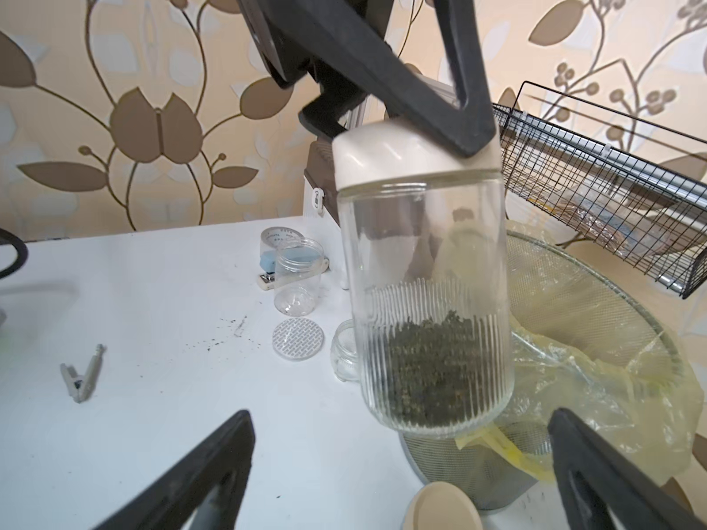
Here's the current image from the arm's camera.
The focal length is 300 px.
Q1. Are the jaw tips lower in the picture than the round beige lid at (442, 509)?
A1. No.

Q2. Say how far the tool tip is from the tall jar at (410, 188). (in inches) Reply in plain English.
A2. The separation between the fingertips and the tall jar at (410, 188) measures 2.9 in.

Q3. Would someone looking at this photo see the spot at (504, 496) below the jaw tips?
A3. Yes.

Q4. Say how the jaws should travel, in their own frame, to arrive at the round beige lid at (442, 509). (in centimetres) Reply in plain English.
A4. The fingertips will meet the round beige lid at (442, 509) after a gripper-frame move of 4.6 cm to the right, 27.8 cm down and 11.2 cm forward.

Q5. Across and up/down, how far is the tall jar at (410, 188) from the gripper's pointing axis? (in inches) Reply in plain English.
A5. To line the gripper up with the tall jar at (410, 188) in its own frame, it should move 0.1 in to the right and 2.4 in up.

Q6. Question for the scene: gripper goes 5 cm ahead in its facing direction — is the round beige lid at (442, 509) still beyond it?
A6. yes

